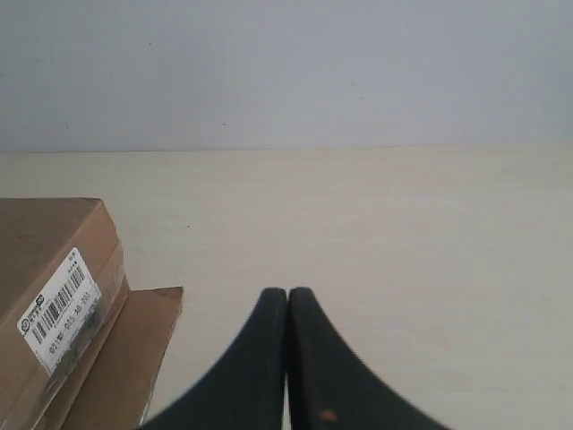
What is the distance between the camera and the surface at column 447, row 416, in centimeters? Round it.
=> 31cm
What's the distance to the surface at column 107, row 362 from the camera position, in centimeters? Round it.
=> 35cm
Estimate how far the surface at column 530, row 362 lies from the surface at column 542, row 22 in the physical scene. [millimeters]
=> 478mm
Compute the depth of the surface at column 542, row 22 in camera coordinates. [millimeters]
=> 608mm
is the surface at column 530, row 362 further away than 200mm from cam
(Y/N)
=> Y
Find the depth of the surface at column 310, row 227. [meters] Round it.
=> 0.52m
